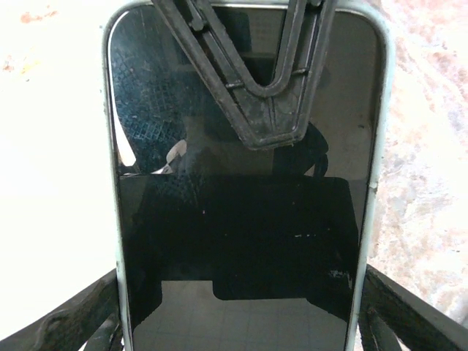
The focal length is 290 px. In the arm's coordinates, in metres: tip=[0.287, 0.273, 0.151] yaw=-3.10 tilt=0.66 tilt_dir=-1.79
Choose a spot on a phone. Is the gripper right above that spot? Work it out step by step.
Phone: pixel (243, 241)
Spot straight below the gripper: (242, 279)
Offset right in the picture ≈ 0.000 m
Offset up in the picture ≈ 0.013 m
Picture right, in the arm's axes = (cos(yaw), sin(yaw)) = (cos(-3.10), sin(-3.10)) = (-0.999, -0.042)
Picture up, in the arm's axes = (-sin(yaw), cos(yaw)) = (0.042, -0.999)
Move = offset right × picture right + offset up × picture up = 0.000 × (-0.999, -0.042) + 0.013 × (0.042, -0.999) = (0.001, -0.013) m
Goal = tip + move = (0.287, 0.273) + (0.001, -0.013) = (0.288, 0.260) m
Length of the move = √(0.001² + (-0.013)²) = 0.013 m
Lined up (within 0.02 m)? 0.013 < 0.02, so yes
